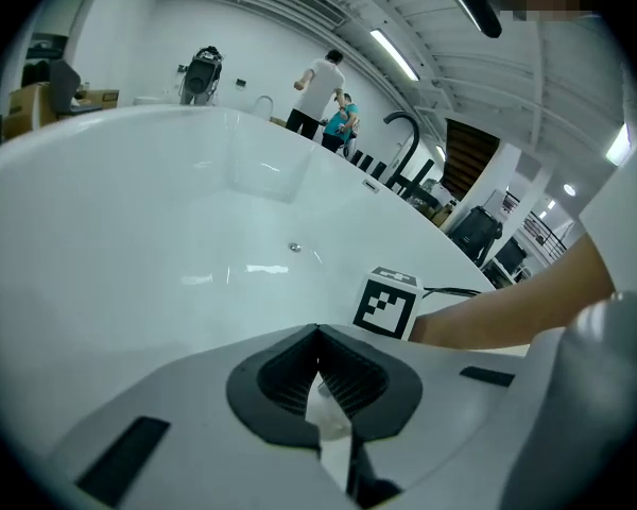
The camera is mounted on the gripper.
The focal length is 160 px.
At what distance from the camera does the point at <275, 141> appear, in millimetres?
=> 931mm.
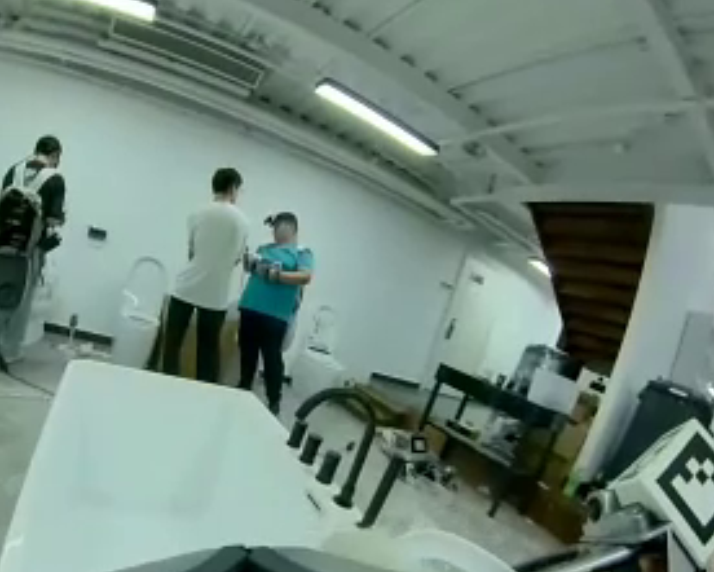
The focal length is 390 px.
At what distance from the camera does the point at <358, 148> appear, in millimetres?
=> 4754mm.
